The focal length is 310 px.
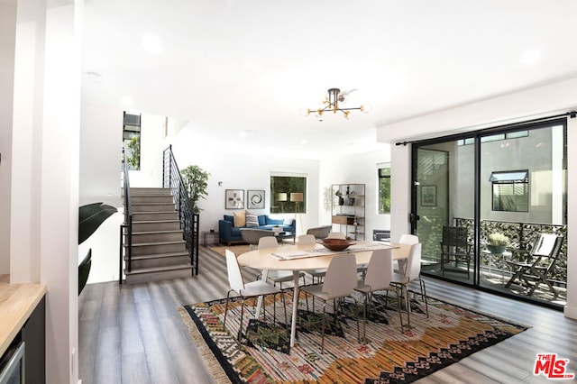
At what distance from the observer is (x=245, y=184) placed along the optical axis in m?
9.57

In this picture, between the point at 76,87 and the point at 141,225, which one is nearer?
the point at 76,87

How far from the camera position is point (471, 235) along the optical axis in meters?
4.79

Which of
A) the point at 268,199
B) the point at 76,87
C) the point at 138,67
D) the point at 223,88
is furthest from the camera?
the point at 268,199

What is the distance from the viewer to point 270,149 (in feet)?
29.5

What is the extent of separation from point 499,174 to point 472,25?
283 cm

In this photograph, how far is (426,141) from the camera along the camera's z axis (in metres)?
5.37

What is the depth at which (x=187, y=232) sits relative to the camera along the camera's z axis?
5859 mm

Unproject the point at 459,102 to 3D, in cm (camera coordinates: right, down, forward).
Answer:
(236, -124, 431)

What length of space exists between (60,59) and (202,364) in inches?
92.1

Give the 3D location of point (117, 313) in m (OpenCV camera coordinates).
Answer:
(-1.96, 1.39, 3.58)

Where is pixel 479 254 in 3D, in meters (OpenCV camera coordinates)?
(2.87, 0.94, 4.70)

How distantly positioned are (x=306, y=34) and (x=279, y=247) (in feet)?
7.75

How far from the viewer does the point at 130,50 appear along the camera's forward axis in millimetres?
2928

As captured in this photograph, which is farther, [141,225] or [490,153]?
[141,225]

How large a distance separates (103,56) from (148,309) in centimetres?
279

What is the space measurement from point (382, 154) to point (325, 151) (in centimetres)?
169

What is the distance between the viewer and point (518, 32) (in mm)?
2490

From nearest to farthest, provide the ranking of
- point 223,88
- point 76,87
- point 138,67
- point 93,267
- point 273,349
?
point 76,87 < point 273,349 < point 138,67 < point 223,88 < point 93,267

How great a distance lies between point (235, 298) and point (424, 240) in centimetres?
341

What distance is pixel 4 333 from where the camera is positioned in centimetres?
112

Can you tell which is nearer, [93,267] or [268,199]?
[93,267]

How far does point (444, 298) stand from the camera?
4.23m
